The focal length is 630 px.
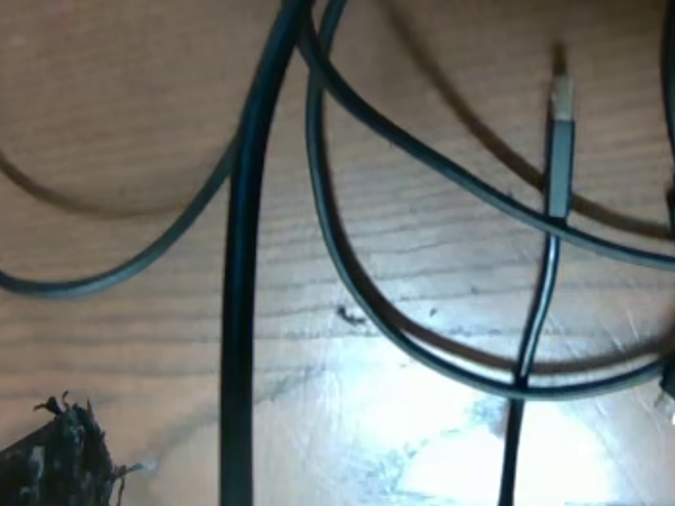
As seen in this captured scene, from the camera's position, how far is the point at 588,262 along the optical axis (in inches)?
7.42

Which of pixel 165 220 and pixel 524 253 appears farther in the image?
pixel 165 220

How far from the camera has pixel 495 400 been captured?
0.682ft

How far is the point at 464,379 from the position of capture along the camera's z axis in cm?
20.4

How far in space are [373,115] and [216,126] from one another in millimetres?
56

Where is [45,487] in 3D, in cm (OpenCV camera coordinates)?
(-3.7, 3.0, 8.7)

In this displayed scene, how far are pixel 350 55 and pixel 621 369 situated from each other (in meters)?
0.131

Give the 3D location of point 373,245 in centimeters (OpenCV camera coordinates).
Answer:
(1.2, -0.3, 20.3)

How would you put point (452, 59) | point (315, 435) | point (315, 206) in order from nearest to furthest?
point (452, 59)
point (315, 206)
point (315, 435)

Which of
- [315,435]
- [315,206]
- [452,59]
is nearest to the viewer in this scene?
[452,59]

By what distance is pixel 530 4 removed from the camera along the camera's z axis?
17.3cm

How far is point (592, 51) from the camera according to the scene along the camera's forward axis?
0.172 meters

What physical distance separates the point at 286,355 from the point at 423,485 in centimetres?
6.6

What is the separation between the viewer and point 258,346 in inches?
8.77

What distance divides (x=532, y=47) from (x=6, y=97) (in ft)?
0.566

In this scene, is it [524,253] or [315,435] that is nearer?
[524,253]

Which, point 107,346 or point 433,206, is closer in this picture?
point 433,206

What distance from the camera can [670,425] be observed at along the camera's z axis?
0.643ft

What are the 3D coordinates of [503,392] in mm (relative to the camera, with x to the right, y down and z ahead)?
(54, 45, 201)

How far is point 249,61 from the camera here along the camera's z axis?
197mm

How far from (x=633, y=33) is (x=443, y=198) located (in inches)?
2.88

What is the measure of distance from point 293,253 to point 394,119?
55mm

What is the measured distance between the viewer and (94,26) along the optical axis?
0.675ft
